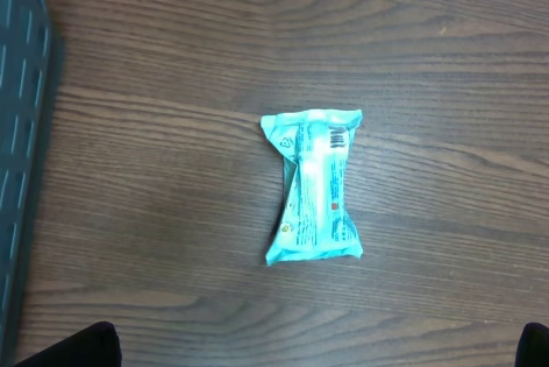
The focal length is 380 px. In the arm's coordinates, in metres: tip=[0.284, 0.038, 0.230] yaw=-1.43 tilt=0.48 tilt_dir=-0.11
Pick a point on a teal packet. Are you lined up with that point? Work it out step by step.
Teal packet: pixel (312, 134)
Going straight down, the gripper lands at: (276, 254)
Offset right in the image ≈ 0.027 m
Offset up in the image ≈ 0.096 m
Image right, in the arm's axes = (cos(yaw), sin(yaw)) = (cos(-1.43), sin(-1.43)) = (0.140, -0.990)
Image up, in the arm's axes = (-sin(yaw), cos(yaw)) = (0.990, 0.140)
Move = offset right * image right + offset up * image up = 0.027 * (0.140, -0.990) + 0.096 * (0.990, 0.140) = (0.099, -0.013) m
Goal = tip + move = (0.284, 0.038) + (0.099, -0.013) = (0.383, 0.025) m
Distance to move = sqrt(0.099^2 + (-0.013)^2) = 0.100 m
Lined up (within 0.02 m)? 0.100 >= 0.02, so no
